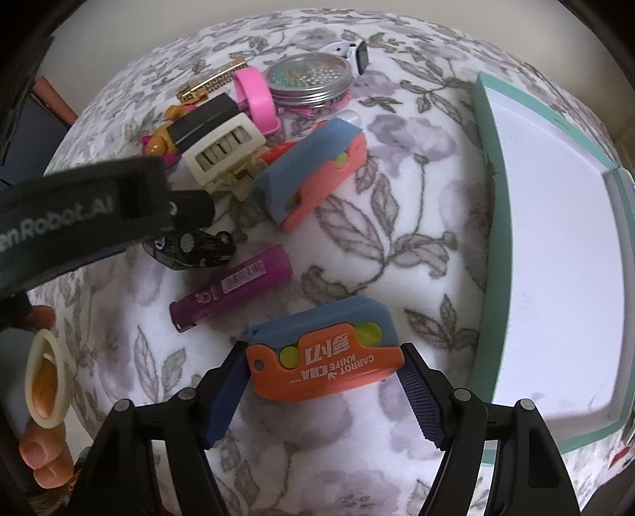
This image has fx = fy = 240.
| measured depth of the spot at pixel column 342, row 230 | 5.4 in |
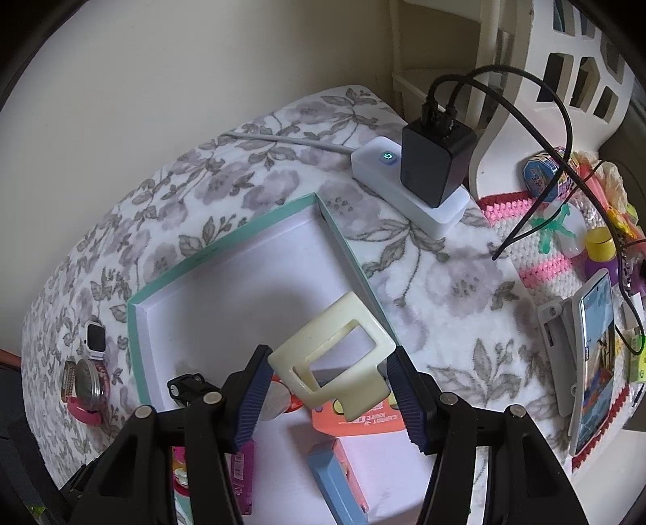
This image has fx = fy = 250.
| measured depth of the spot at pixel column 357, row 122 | 11.0 in |
